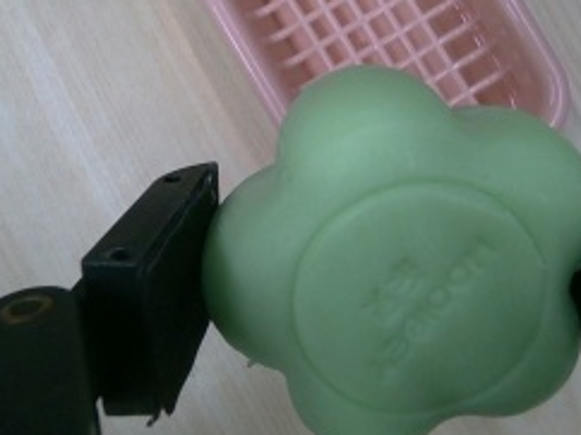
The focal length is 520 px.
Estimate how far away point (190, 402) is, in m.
0.186
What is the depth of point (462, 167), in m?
0.070
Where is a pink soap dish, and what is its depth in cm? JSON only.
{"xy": [306, 3], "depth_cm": 18.0}
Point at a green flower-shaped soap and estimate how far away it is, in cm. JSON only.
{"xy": [402, 267], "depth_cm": 6.9}
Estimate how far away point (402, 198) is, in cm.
6.8
